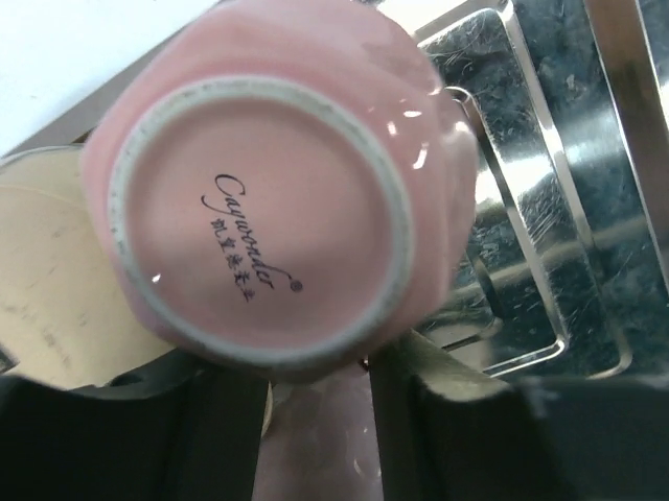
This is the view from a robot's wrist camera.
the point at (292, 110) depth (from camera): 7 cm
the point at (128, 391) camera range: 6 cm
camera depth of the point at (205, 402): 7 cm
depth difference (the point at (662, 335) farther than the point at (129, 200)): 10 cm
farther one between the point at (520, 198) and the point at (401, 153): The point at (520, 198)
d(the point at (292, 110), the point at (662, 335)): 20 cm
